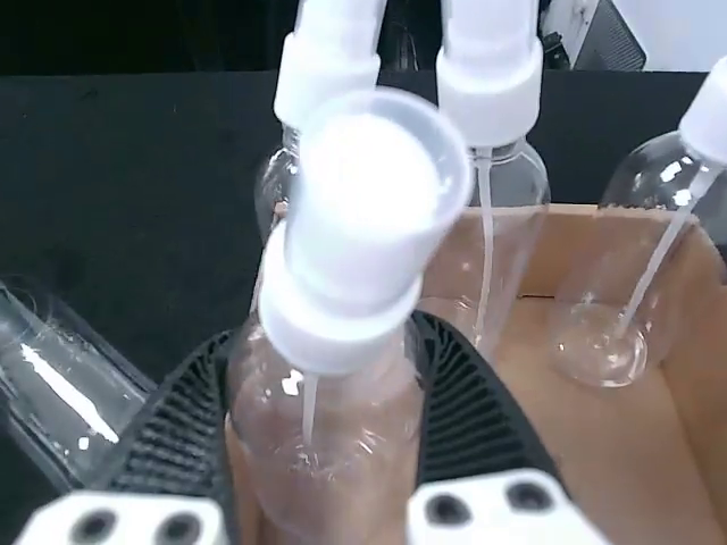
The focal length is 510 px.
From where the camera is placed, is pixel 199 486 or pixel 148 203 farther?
pixel 148 203

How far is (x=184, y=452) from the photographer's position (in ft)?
0.29

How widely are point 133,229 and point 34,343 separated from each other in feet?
0.24

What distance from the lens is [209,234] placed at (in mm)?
244

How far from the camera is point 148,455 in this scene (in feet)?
0.28

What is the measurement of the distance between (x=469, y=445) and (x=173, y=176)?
22.6 cm

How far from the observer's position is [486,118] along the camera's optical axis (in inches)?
4.92

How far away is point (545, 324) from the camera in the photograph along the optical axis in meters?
0.21

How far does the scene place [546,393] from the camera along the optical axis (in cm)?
19.0

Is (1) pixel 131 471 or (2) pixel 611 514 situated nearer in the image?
(1) pixel 131 471

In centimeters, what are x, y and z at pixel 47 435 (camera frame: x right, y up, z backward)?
(-10.5, -5.8, -17.5)

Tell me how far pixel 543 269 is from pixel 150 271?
17.0cm

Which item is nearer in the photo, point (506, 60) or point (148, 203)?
point (506, 60)

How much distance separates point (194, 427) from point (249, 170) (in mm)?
195

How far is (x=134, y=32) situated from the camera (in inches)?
25.16

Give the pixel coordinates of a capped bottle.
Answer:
(331, 444)

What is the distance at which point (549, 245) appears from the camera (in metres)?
0.20

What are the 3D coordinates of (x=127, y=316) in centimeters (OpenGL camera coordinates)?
(-9.7, -2.1, -21.8)
